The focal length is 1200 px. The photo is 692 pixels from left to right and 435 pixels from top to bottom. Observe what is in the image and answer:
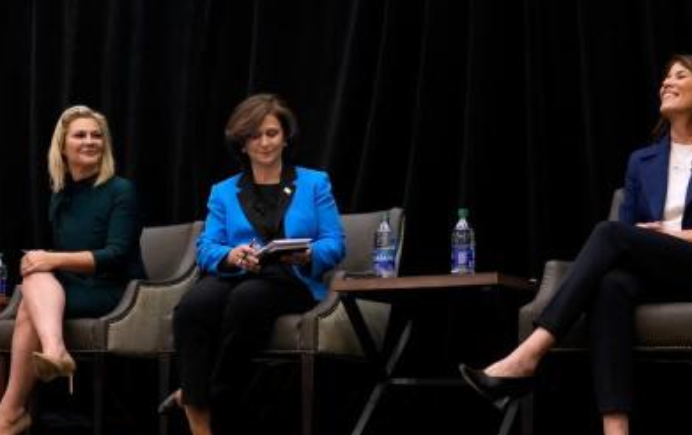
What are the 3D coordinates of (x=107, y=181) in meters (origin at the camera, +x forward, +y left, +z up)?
(4.19, 0.83, 0.13)

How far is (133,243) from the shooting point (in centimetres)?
412

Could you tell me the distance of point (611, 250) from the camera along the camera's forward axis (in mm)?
2781

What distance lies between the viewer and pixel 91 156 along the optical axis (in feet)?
13.6

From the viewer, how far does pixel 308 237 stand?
3680 mm

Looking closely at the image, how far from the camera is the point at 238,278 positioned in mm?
3594

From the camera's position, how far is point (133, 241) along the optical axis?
4123 millimetres

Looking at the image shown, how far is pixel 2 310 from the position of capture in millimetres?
4501

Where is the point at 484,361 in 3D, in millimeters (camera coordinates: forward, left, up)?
(3905, -449, -468)

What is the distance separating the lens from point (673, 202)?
312cm

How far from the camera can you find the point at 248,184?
379 centimetres

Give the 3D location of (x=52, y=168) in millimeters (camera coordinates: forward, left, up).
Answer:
(4168, 1016, 169)
